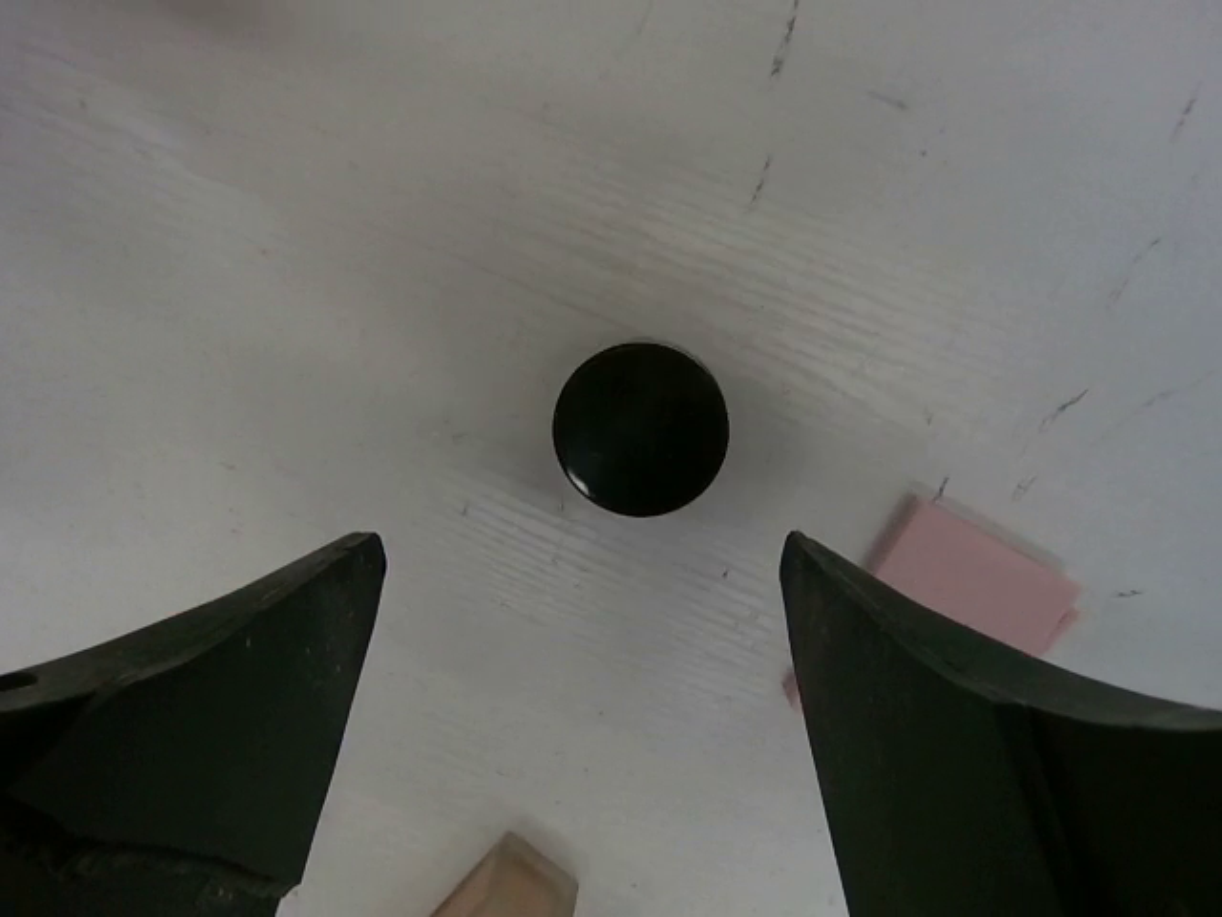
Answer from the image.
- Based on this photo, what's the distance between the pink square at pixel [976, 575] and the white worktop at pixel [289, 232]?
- roughly 22.5 cm
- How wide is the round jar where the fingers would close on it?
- The round jar: about 4.4 cm.
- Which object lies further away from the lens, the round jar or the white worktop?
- The white worktop, by depth.
